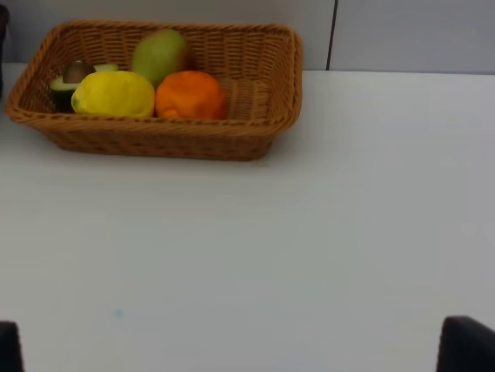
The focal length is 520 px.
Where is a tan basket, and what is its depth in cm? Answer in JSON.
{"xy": [260, 104], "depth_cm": 60.8}
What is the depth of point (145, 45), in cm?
57.8
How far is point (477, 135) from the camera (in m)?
0.583
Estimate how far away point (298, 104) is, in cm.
51.2
